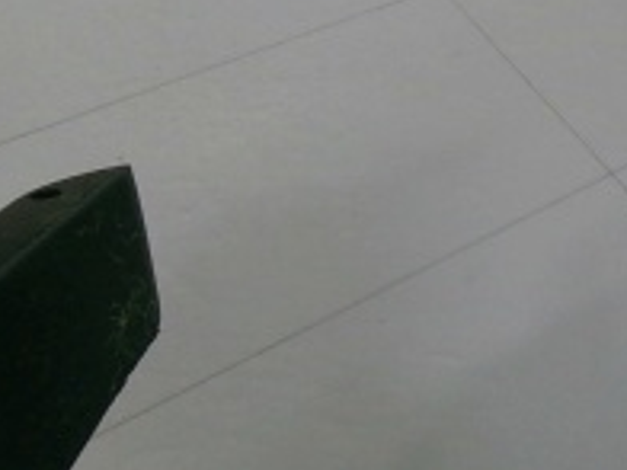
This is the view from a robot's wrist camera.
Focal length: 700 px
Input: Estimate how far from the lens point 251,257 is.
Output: Approximately 0.184 m.
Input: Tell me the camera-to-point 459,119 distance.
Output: Its depth is about 0.202 m.
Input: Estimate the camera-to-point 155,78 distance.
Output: 0.222 m from the camera.
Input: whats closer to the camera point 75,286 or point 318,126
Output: That would be point 75,286.
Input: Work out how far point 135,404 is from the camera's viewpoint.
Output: The camera is 0.166 m from point 135,404.
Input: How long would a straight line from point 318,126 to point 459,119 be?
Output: Somewhere around 0.041 m.
